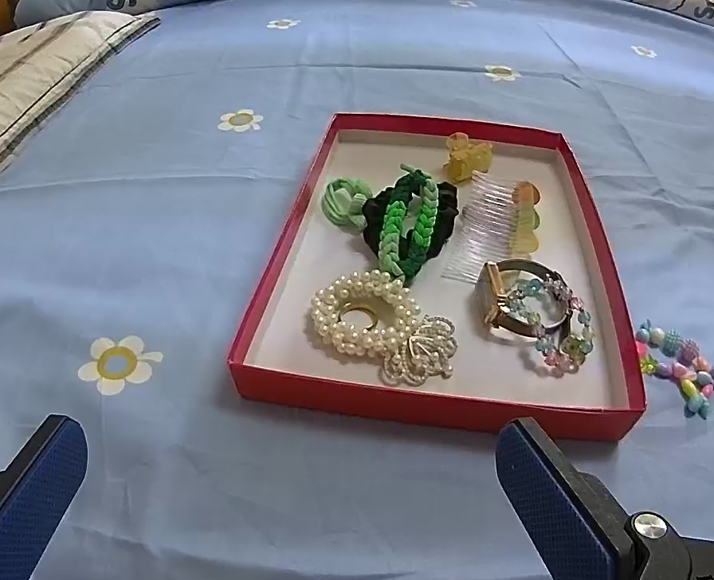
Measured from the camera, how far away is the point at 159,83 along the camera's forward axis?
549 millimetres

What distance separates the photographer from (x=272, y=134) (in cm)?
44.8

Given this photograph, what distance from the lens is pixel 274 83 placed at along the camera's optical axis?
1.718 feet

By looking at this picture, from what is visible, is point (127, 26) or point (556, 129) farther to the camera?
point (127, 26)

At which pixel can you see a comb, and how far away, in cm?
(486, 229), 34.1 cm

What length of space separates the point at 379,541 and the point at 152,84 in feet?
1.890

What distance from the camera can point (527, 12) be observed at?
2.382 ft

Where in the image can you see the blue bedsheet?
(233,553)

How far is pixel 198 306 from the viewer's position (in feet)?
0.964

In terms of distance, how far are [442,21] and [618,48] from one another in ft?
0.951

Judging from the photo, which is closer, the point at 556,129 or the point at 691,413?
the point at 691,413

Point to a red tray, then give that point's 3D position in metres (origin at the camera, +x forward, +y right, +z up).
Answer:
(553, 234), at (0.344, 0.147, 0.040)

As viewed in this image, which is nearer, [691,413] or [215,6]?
[691,413]

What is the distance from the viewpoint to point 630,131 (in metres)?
0.455

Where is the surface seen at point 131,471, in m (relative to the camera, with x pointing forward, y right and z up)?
(0.211, -0.108, -0.090)

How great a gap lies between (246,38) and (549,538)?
0.716 metres

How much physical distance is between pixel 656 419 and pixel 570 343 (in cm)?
6.9

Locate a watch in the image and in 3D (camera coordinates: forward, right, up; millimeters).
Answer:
(505, 299), at (269, 84, -5)

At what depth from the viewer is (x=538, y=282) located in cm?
29.9

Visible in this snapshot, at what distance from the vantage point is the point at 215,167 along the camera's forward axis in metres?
0.410

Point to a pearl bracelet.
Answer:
(363, 320)

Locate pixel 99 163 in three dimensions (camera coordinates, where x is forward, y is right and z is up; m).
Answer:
(0.425, -0.251, 0.125)
